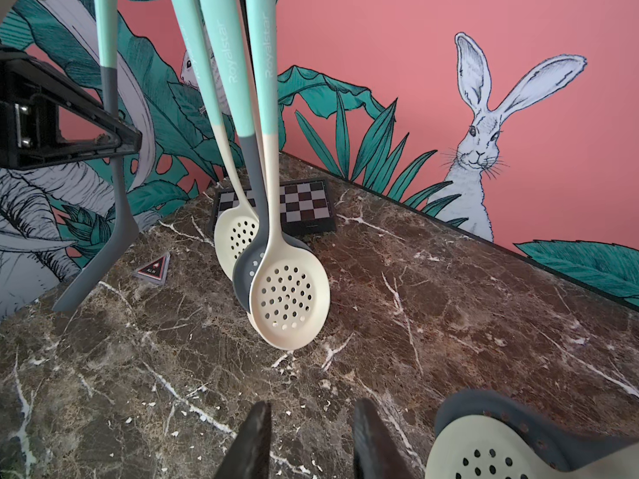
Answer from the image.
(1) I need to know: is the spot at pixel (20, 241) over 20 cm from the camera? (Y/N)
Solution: Y
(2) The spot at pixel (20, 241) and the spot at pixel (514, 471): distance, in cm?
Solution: about 73.9 cm
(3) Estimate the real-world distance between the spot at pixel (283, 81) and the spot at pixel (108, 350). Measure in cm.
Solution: about 62.7 cm
